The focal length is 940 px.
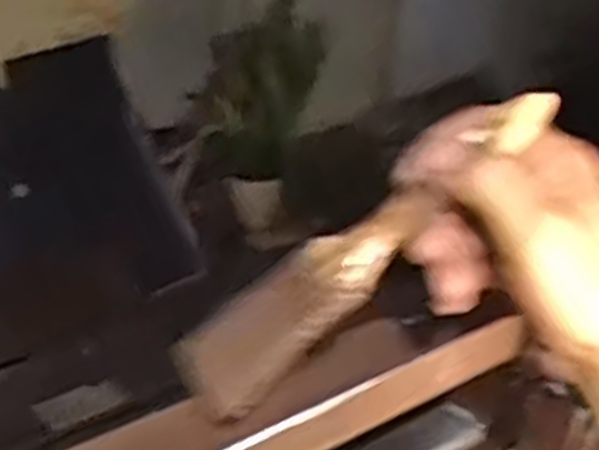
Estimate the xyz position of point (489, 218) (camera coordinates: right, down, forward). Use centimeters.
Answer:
(7.5, -0.2, 37.1)

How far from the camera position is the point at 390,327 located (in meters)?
0.54

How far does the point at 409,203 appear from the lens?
0.39 m

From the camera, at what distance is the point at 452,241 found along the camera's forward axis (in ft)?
1.31

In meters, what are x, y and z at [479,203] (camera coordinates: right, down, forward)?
(0.071, -0.008, 0.371)

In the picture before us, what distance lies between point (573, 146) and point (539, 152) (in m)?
0.02

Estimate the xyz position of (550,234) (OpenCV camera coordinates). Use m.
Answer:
(0.097, 0.004, 0.361)

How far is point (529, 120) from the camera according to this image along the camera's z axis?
1.256ft

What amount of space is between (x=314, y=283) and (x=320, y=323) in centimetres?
1.7

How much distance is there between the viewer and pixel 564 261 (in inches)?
14.29

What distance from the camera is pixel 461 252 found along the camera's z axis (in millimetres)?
400

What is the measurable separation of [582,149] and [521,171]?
0.03 metres

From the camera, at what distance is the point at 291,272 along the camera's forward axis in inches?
15.84

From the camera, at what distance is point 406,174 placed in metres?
0.40

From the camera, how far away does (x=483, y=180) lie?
37.0cm
